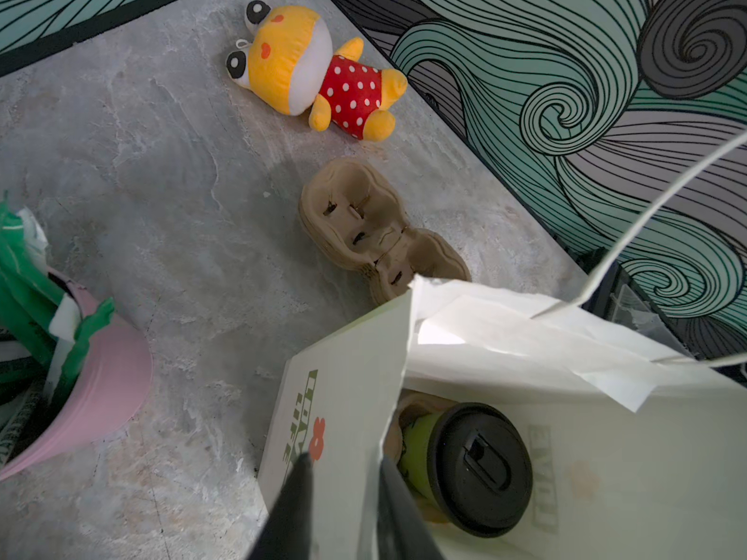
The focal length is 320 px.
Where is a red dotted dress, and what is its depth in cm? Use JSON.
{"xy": [353, 94], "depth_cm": 39.3}
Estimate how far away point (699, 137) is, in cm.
41.7
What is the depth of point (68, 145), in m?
0.323
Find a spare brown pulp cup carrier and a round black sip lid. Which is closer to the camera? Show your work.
Spare brown pulp cup carrier: pixel (367, 227), depth ≈ 38.6 cm
Round black sip lid: pixel (479, 469), depth ≈ 23.8 cm
Depths: 23.8 < 38.6
Closer: round black sip lid
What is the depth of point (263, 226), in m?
0.371
